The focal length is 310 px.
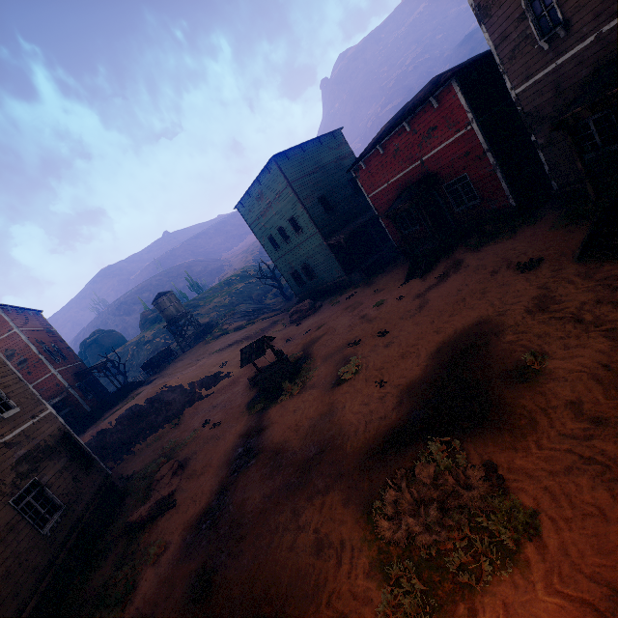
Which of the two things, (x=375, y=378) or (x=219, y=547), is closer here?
(x=219, y=547)

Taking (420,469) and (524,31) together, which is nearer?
(420,469)

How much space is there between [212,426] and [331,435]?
28.6 ft

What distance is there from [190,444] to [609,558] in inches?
585

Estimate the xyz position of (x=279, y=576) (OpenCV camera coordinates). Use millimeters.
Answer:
(-555, 5047, 5820)

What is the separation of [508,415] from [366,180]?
17.1m

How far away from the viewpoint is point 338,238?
22.3 meters

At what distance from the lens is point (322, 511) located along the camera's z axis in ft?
21.5

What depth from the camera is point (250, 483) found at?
29.7 ft

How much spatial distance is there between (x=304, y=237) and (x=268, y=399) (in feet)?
48.3

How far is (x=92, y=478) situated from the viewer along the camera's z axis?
13.3m

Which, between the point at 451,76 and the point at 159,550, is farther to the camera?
the point at 451,76

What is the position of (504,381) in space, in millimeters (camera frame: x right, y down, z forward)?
(4197, 1565, 6633)

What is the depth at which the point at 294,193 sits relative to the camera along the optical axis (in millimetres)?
22703

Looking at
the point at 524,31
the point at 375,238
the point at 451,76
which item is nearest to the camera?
the point at 524,31

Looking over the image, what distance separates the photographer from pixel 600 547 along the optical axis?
365 cm

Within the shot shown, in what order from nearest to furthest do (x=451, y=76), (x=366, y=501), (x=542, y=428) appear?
(x=542, y=428) < (x=366, y=501) < (x=451, y=76)

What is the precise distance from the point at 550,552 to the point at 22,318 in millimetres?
33943

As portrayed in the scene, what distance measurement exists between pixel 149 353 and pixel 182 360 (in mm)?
15999

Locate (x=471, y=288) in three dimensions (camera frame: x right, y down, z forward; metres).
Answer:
(6.06, -0.77, 11.51)

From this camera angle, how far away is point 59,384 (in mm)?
23688

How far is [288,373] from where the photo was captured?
48.1 feet

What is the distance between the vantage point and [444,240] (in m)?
16.1
